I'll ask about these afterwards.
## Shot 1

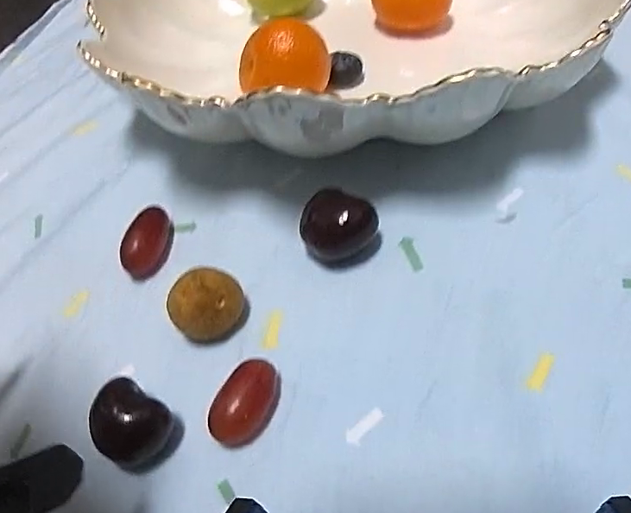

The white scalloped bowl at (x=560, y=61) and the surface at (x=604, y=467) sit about 149 mm from each other.
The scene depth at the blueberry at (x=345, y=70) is 261 mm.
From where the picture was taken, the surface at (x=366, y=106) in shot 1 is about 179 mm away.
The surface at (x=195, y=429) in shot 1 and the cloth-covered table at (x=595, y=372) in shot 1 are 142 mm apart.
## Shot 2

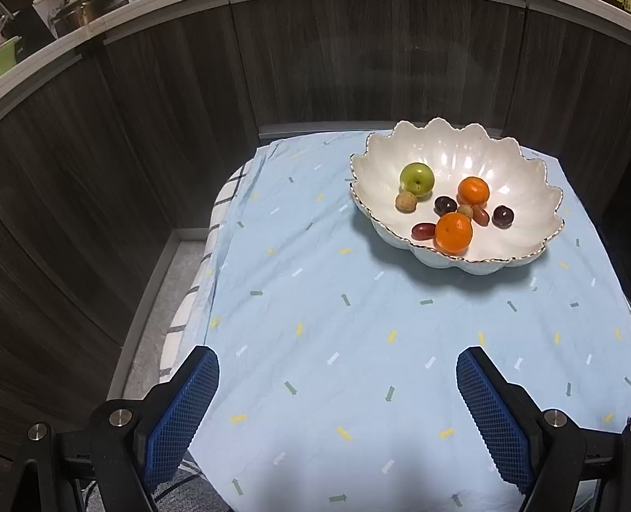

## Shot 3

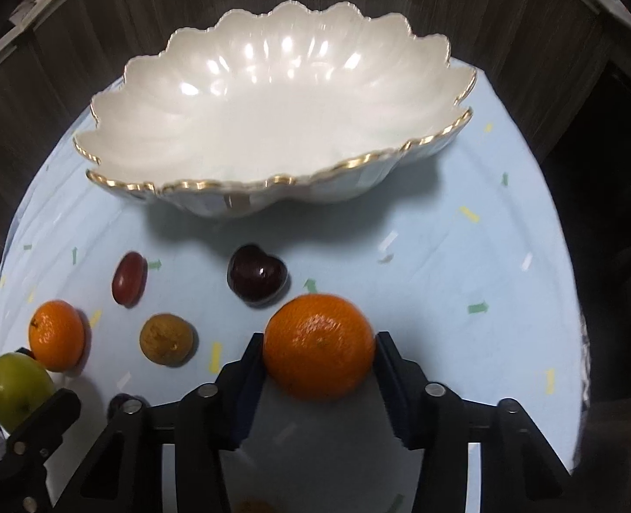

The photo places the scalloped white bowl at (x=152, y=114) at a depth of 181 mm.
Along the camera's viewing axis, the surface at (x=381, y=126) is 175 mm out.
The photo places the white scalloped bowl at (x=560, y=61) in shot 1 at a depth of 178 mm.
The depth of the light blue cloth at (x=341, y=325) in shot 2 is 344 mm.
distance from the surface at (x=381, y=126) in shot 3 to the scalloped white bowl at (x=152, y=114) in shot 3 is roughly 195 mm
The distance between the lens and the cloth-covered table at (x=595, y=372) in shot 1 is 163 mm.
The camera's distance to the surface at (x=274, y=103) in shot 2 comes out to 693 mm.
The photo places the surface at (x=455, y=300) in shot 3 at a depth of 129 mm.
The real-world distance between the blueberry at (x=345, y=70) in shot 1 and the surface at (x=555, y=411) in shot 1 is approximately 190 mm.
